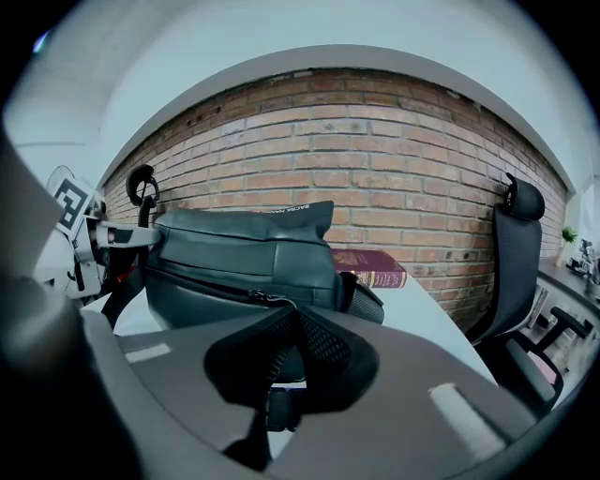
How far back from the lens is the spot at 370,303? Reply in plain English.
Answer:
Around 11.3 cm.
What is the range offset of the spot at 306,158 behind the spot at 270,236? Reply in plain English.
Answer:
28.3 cm behind.
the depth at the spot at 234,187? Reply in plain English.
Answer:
48.8 cm, roughly.
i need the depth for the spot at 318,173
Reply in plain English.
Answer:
Depth: 42.5 cm.
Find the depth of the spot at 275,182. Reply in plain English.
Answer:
About 45.7 cm.
